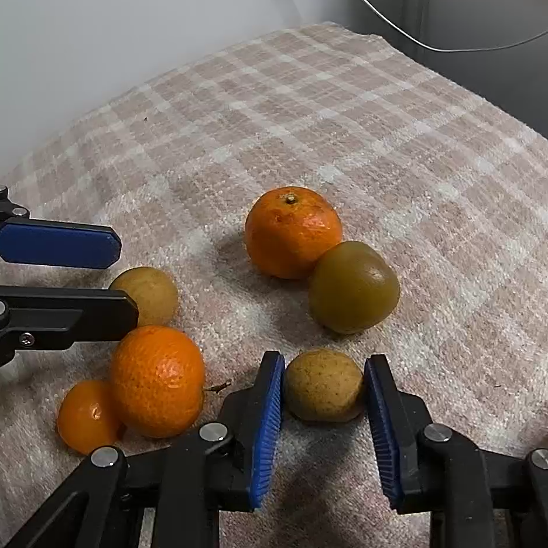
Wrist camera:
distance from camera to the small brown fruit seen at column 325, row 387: 105 mm
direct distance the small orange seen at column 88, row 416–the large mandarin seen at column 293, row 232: 101 mm
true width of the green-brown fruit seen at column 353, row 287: 33 mm
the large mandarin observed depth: 132 mm
